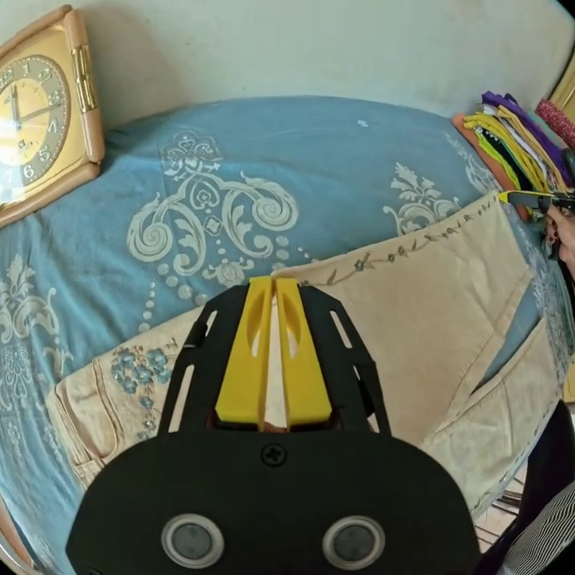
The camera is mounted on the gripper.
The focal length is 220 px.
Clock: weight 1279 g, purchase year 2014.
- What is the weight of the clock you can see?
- 1279 g
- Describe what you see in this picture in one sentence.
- A pair of beige pants with floral embroidery lies on a blue patterned bedspread, with a gold clock on the left, a stack of colorful folded fabrics on the right, and a black and yellow gripper in front.
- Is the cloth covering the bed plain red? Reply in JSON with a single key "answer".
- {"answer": "no"}
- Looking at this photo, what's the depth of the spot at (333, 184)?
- 34.8 cm.
